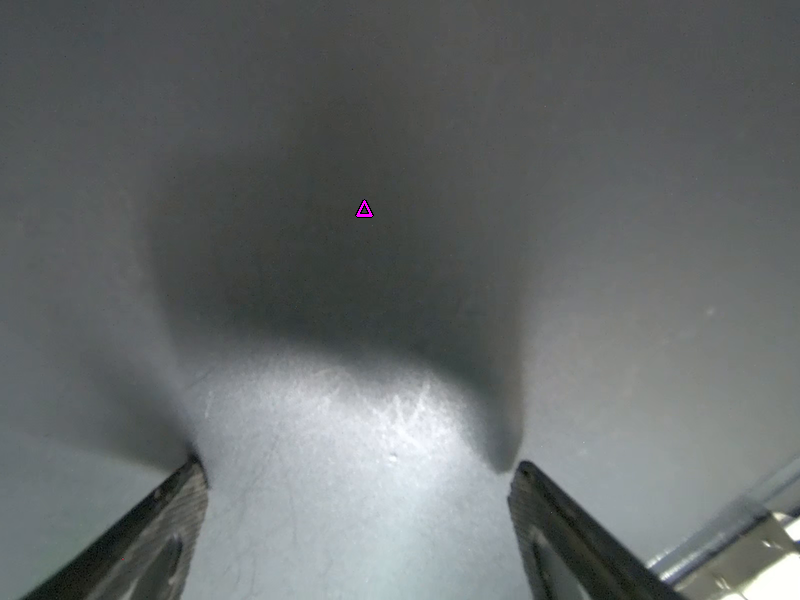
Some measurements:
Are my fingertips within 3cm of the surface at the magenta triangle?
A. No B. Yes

A

